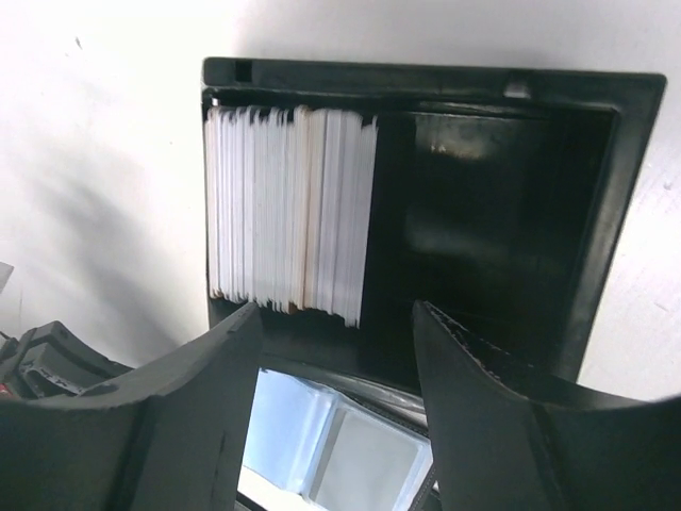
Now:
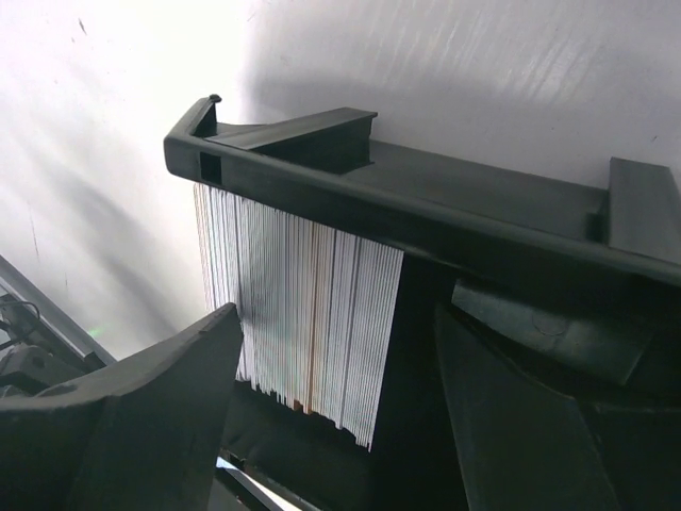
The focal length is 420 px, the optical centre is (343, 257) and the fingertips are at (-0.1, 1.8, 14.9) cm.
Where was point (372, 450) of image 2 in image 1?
[360, 326]
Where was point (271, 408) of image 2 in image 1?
[268, 316]
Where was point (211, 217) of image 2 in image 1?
[221, 148]
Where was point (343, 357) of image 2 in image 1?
[333, 240]
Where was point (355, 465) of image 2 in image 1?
[346, 348]
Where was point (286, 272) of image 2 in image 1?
[285, 180]
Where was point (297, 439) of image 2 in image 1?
[293, 342]
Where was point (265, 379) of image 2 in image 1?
[262, 291]
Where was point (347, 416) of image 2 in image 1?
[337, 299]
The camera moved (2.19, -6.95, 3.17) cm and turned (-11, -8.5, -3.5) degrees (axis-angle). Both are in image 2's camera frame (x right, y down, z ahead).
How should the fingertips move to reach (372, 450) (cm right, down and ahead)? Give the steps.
Same point in image 1: (360, 326)
Lens distortion: small
With the camera's turn undone = (360, 326) rotated by (11, 8.5, 3.5) degrees = (421, 248)
Parallax in y = 248 − 450 = -202 px
Pixels from centre = 248 − 257 = -9 px
Depth = (focal length × move down − pixels from centre × move ahead) ÷ parallax = (420 × (-6.95) − (-9) × 3.17) ÷ (-202) = (-2919 − (-28.53)) ÷ (-202) = -2890.47 ÷ (-202) = 14.3 cm
Right of the camera = (x − centre x) × depth ÷ focal length = (372 − 343) × 14.3 ÷ 420 = 1.0 cm
Down from the camera = (y − centre y) × depth ÷ focal length = (450 − 257) × 14.3 ÷ 420 = 6.6 cm
Offset = (right, down, depth) − fingertips = (1.0, 6.6, 14.3) − (-0.1, 1.8, 14.9) = (1.1, 4.8, -0.6) cm
If I closed now, would that point be between the fingertips? no
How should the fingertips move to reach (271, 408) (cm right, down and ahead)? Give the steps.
Same point in image 1: (268, 316)
Lens distortion: small
With the camera's turn undone = (268, 316) rotated by (11, 8.5, 3.5) degrees = (331, 232)
Parallax in y = 232 − 408 = -176 px
Pixels from centre = 232 − 257 = -25 px
Depth = (focal length × move down − pixels from centre × move ahead) ÷ parallax = (420 × (-6.95) − (-25) × 3.17) ÷ (-176) = (-2919 − (-79.25)) ÷ (-176) = -2839.75 ÷ (-176) = 16.1 cm
Right of the camera = (x − centre x) × depth ÷ focal length = (271 − 343) × 16.1 ÷ 420 = -2.8 cm
Down from the camera = (y − centre y) × depth ÷ focal length = (408 − 257) × 16.1 ÷ 420 = 5.8 cm
Offset = (right, down, depth) − fingertips = (-2.8, 5.8, 16.1) − (-0.1, 1.8, 14.9) = (-2.7, 4.0, 1.2) cm
If I closed now, would that point be between the fingertips? no
